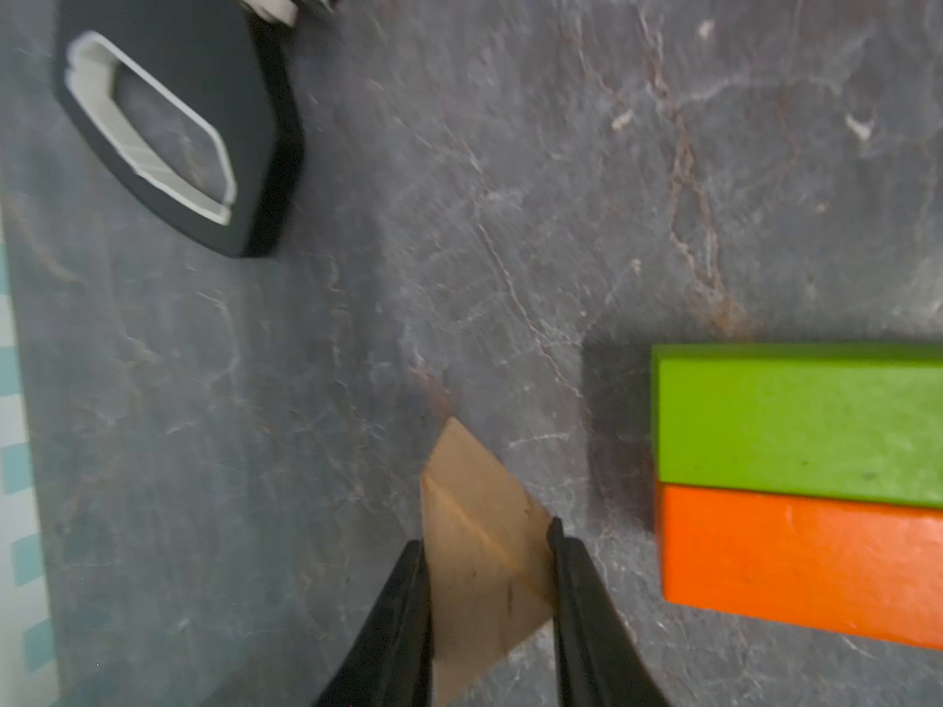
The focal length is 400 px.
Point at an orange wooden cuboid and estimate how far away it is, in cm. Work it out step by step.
Location: (820, 563)
Endpoints: (804, 625), (816, 498)
Span in pixels = sqrt((816 - 804)**2 + (625 - 498)**2) = 128 px
Actual span ~ 3.0 cm
Depth = focal length * actual span / span in pixels = 400 * 3.0 / 128 = 9.4 cm
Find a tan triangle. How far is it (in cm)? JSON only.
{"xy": [486, 524], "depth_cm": 8.3}
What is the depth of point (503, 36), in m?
0.129
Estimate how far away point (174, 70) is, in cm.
14.8
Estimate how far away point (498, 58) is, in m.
0.131
